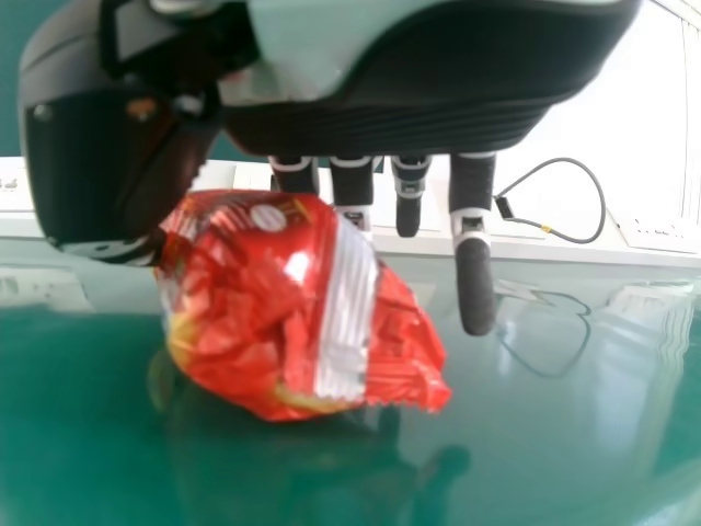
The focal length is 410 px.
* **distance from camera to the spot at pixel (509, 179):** 561 mm
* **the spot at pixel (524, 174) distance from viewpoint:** 579 mm
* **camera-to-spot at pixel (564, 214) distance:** 542 mm
